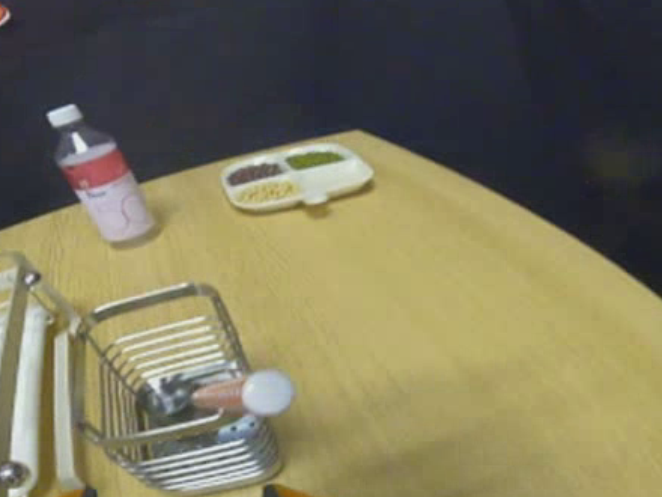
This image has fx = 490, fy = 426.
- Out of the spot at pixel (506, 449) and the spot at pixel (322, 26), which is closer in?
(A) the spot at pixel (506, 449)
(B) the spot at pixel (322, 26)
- A
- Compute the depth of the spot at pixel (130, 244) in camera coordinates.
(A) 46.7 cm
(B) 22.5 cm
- A
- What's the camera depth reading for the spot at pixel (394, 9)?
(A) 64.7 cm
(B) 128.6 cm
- A
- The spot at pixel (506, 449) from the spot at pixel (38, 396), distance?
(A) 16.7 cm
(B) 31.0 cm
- B
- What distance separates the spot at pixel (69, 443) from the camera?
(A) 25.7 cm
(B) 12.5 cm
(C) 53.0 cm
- A
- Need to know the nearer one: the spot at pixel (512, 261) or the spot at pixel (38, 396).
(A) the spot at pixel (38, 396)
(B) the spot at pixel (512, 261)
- A
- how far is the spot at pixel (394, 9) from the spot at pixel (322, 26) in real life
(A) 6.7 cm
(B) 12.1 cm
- B
